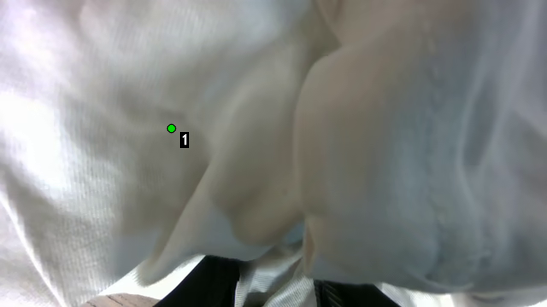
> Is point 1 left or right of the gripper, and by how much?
Left by 2.9 cm
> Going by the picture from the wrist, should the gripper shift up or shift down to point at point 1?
Up
